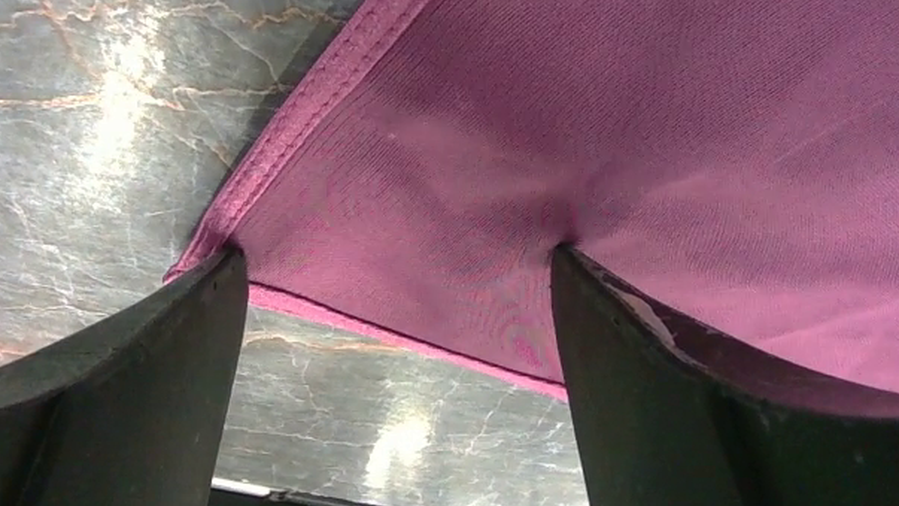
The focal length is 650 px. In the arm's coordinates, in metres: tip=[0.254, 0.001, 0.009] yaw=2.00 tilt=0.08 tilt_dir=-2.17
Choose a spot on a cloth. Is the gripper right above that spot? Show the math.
Cloth: pixel (671, 66)
Where the gripper would land: (395, 259)
Gap right in the picture: about 0.048 m
Gap up in the picture: about 0.056 m
Picture right, in the arm's axes = (cos(yaw), sin(yaw)) = (cos(2.00), sin(2.00)) = (-0.416, 0.909)
Picture up, in the arm's axes = (-sin(yaw), cos(yaw)) = (-0.909, -0.416)
Move = gap right * picture right + gap up * picture up = 0.048 * (-0.416, 0.909) + 0.056 * (-0.909, -0.416) = (-0.071, 0.020) m
Goal = tip + move = (0.254, 0.001) + (-0.071, 0.020) = (0.183, 0.021) m
Length of the move = sqrt((-0.071)^2 + 0.020^2) = 0.074 m
Lined up (within 0.02 m)? 0.074 >= 0.02, so no
